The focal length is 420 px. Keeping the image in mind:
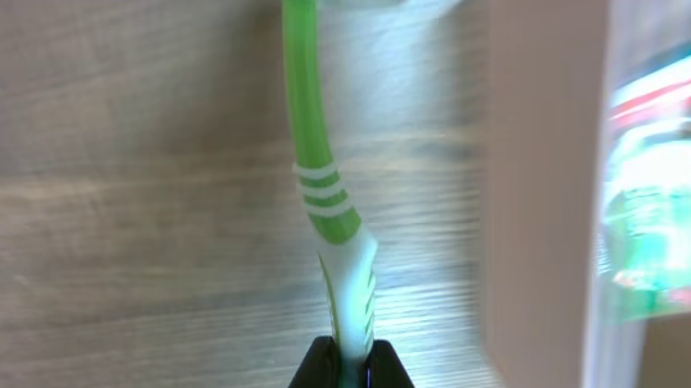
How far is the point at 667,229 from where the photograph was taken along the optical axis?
188mm

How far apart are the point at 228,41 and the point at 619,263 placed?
0.676 feet

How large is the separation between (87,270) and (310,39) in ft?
0.523

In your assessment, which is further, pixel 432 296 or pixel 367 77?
pixel 432 296

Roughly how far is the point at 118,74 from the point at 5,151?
66 mm

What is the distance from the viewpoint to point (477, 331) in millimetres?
227

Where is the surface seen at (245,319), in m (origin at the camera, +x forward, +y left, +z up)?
(0.222, 0.053, -0.067)

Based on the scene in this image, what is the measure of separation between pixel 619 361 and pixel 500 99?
6.59 inches

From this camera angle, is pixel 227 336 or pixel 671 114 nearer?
pixel 671 114

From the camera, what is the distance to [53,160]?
0.196m

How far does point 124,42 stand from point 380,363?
0.174 metres

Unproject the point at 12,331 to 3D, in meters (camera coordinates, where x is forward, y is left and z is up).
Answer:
(0.221, 0.176, -0.073)

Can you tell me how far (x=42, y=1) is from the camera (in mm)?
177

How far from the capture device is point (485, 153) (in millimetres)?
198

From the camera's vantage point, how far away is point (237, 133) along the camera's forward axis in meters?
0.194

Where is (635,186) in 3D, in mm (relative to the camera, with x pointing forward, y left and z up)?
(184, -132, 4)

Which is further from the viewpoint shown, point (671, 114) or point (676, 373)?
point (676, 373)

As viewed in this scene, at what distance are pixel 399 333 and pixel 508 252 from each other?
0.241 feet

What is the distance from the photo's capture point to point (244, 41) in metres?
0.183

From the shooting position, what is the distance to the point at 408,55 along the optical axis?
185 mm

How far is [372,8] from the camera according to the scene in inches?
7.07
